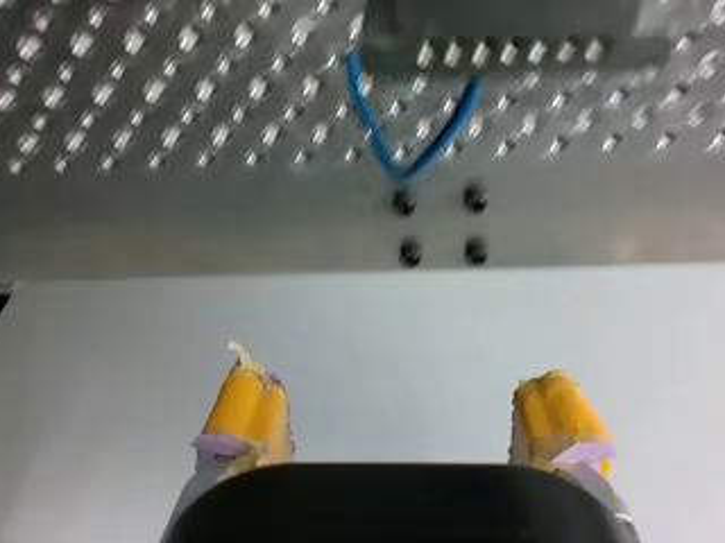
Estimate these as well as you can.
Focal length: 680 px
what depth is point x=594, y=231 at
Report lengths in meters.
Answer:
0.286
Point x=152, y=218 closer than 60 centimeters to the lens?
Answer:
Yes.
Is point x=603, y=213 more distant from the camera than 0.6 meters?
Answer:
No.
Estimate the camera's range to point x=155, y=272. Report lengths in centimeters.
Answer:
32.7
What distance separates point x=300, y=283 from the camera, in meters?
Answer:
0.391
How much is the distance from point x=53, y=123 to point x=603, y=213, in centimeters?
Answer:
22.3
